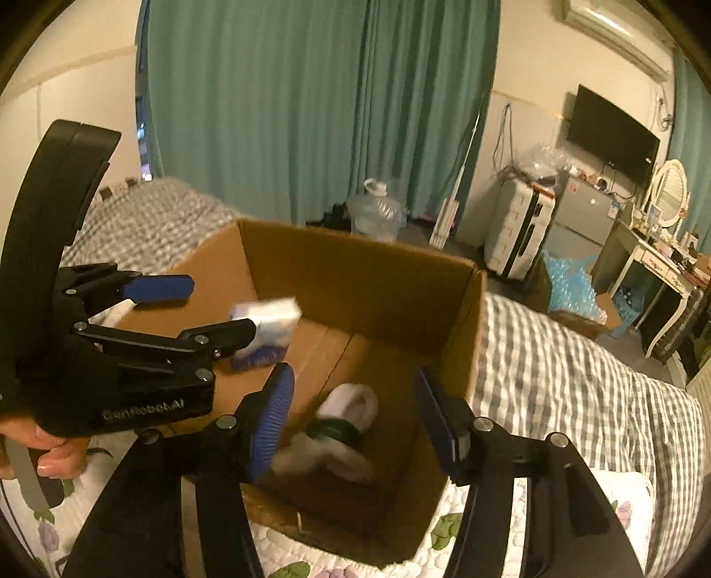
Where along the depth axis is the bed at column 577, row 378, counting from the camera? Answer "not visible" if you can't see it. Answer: 24.7 cm.
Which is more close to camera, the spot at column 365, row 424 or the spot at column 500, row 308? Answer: The spot at column 365, row 424.
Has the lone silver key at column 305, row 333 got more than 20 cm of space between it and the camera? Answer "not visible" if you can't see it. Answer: not visible
